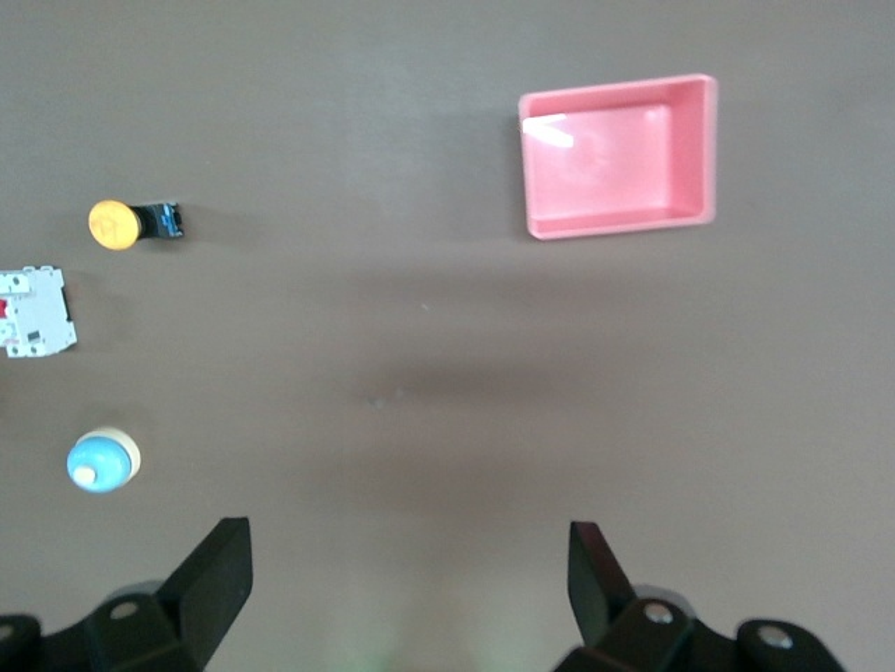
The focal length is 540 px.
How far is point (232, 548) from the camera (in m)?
0.14
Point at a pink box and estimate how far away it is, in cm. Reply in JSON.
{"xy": [617, 154], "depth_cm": 48.2}
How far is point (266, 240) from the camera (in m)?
0.51
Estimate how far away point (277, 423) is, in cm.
55.8
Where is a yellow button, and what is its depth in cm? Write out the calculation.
Location: (113, 223)
Edges: (94, 206), (133, 244)
Size in the image = √((133 − 94)² + (244 − 206)²) = 54 px
Actual size ≈ 4.1 cm
Distance = focal length × actual size / size in the image = 540 × 4.1 / 54 = 41.0 cm
